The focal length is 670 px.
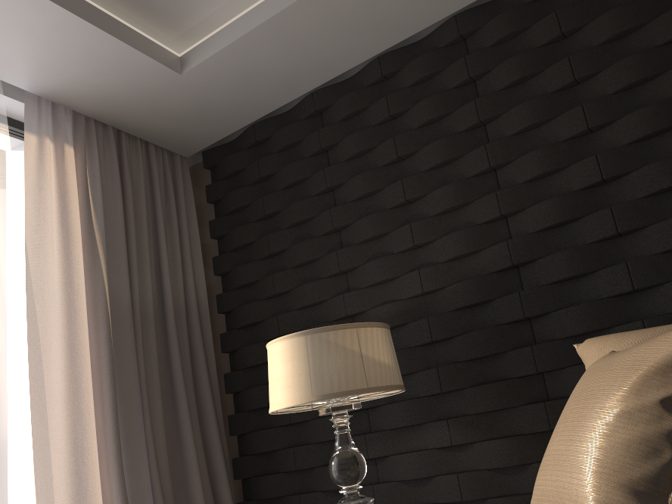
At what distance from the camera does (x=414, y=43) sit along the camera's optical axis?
2.89 m

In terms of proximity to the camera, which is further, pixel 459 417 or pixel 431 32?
pixel 431 32

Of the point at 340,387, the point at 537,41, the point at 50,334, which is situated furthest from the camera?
the point at 50,334

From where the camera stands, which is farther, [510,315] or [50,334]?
[50,334]

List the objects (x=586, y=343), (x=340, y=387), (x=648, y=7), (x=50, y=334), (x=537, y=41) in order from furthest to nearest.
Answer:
(x=50, y=334) > (x=537, y=41) > (x=648, y=7) > (x=340, y=387) > (x=586, y=343)

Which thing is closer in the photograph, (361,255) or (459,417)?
(459,417)

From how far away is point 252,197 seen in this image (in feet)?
11.1

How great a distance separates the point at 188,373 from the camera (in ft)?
10.6

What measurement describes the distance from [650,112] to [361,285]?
135cm

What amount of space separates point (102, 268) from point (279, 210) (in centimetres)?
83

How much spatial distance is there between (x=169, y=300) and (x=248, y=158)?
2.67 feet

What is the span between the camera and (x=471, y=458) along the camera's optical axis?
8.14ft

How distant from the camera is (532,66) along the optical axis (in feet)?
8.14

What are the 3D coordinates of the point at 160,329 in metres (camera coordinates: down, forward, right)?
(0.37, 3.25, -0.83)

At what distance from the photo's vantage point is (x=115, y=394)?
2771 millimetres

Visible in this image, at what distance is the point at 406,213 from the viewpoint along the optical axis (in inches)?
111

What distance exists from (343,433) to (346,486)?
0.55 feet

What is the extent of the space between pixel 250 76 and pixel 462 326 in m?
1.45

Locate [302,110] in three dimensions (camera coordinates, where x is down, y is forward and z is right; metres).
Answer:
(-0.69, 3.24, -0.16)

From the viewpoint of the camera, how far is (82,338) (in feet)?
9.08

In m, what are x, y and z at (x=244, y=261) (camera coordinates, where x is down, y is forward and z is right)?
(0.05, 3.39, -0.45)

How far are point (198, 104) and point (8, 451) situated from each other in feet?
5.42

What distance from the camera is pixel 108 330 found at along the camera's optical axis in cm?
285
